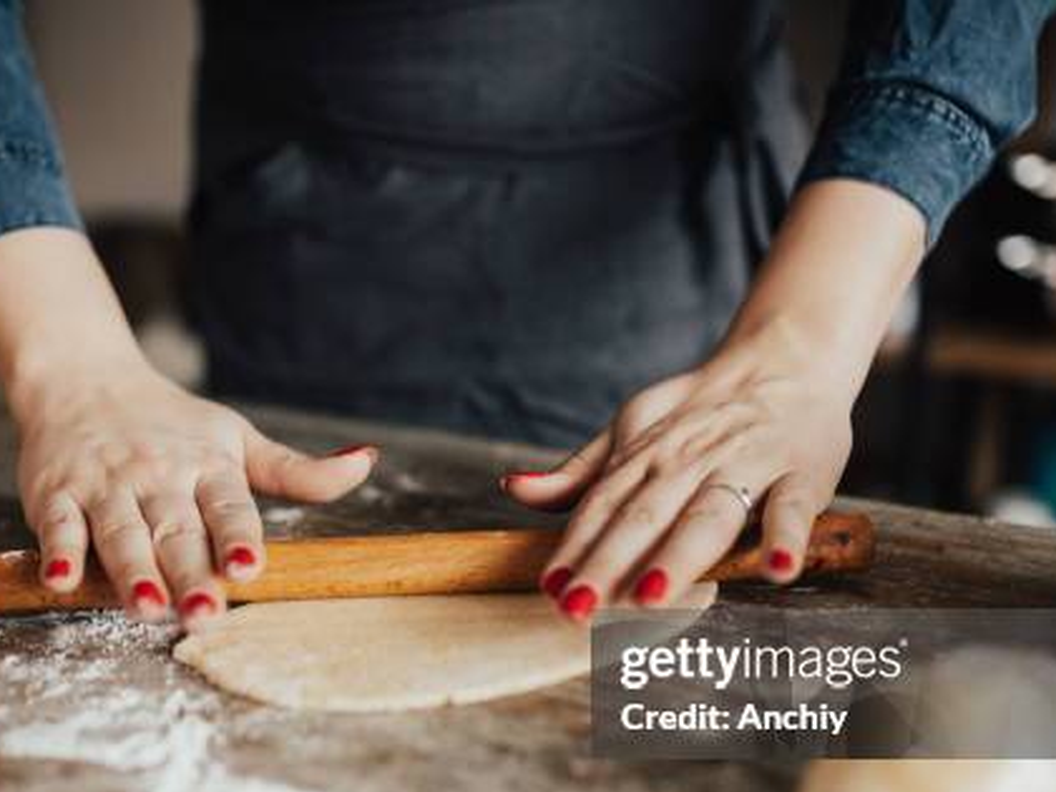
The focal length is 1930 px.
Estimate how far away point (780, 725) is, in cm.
70.9
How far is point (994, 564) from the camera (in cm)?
83.3
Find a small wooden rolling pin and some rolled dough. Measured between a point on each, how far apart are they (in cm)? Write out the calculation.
Small wooden rolling pin: at (390, 566), depth ≈ 80.7 cm
Rolled dough: at (396, 649), depth ≈ 76.2 cm
Gap in the image plane ≈ 3.2 cm
Depth gap = 80.7 - 76.2 = 4.5 cm
Distance = √(gap in the image plane² + depth gap²) = √(3.2² + 4.5²) = 5.5 cm
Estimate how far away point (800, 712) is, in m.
0.72
